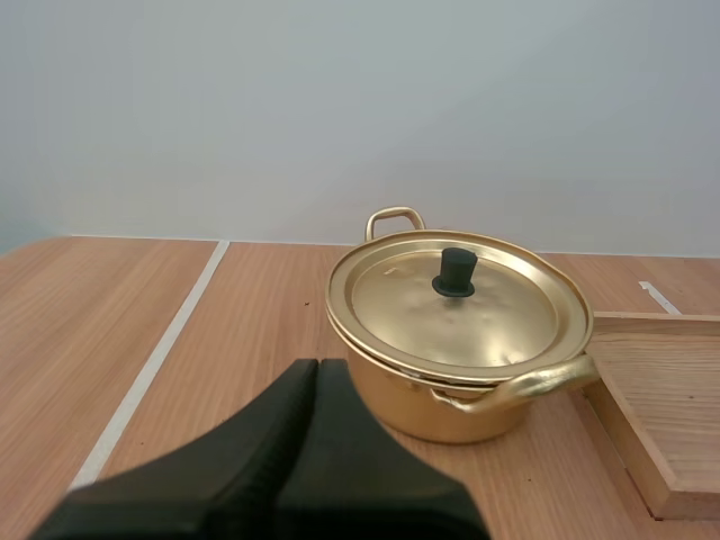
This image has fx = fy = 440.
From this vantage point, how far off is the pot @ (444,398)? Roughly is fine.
9 in
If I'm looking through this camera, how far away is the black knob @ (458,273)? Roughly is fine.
11 in
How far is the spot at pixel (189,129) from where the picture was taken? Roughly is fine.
17 in
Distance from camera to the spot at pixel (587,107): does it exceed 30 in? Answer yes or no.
no
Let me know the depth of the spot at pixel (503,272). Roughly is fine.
13 in
